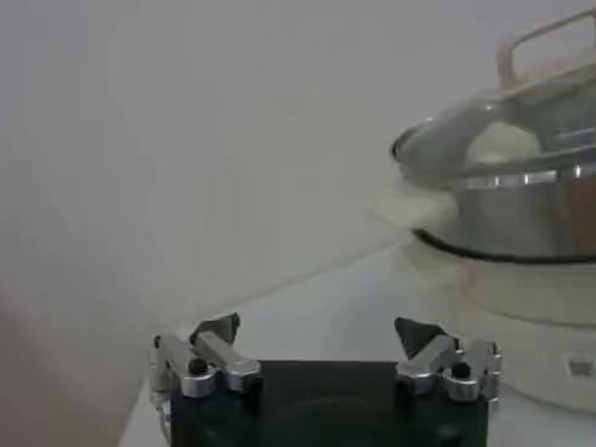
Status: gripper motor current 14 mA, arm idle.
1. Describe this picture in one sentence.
A robot gripper with two silver and black fingers faces a white surface, with a metal pot with a clear lid on a cream base at the right.
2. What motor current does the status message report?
The reported gripper motor current is 14 mA.
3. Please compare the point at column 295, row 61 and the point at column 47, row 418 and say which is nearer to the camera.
point at column 295, row 61
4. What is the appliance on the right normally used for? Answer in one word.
Cooking
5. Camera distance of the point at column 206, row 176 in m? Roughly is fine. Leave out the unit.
0.65
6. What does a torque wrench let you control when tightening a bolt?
It lets you control how much torque is applied to the bolt.
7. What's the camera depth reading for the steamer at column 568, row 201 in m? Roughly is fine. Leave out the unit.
0.23
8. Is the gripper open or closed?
The gripper is open, with a wide gap between its two fingers.
